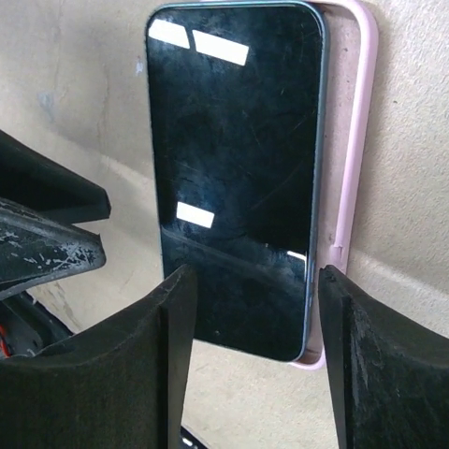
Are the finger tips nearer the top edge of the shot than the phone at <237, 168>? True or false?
False
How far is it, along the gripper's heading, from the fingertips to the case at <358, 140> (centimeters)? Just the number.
3.5
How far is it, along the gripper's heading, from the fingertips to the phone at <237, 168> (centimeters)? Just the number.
3.8
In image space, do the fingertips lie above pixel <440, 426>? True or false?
True
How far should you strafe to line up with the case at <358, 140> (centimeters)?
right: 3.6
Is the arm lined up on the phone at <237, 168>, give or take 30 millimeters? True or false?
True
